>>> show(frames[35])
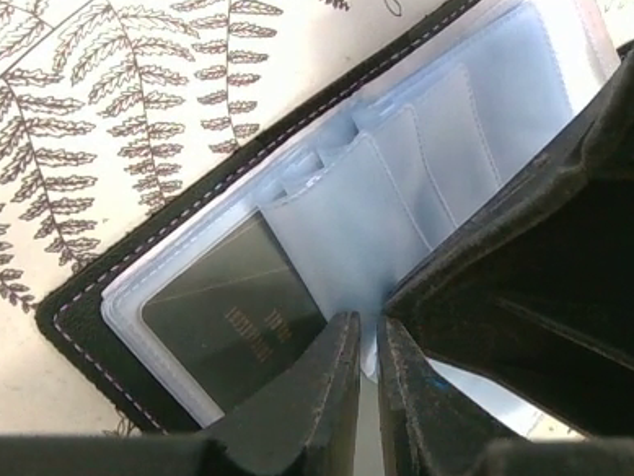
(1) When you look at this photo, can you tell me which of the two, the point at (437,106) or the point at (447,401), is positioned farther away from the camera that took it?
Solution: The point at (437,106)
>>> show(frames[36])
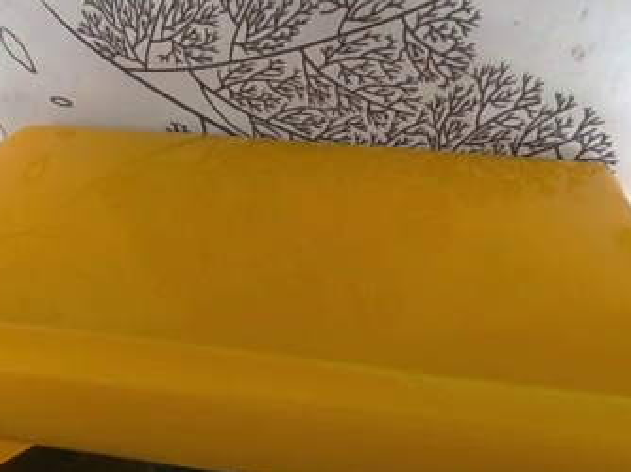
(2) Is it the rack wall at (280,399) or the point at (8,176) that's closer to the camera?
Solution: The rack wall at (280,399)
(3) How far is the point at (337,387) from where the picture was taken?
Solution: 0.061 meters
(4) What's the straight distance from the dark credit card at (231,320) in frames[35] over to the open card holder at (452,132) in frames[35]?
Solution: 0.068 meters
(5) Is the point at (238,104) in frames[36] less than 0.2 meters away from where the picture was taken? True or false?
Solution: True
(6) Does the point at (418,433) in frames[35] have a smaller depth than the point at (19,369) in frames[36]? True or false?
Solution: False
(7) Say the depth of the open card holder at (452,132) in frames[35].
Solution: 0.154 meters
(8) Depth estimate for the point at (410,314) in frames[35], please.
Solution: 0.138 meters
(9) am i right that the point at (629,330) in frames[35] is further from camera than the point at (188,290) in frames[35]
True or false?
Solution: False
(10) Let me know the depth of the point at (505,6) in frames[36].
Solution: 0.115 meters
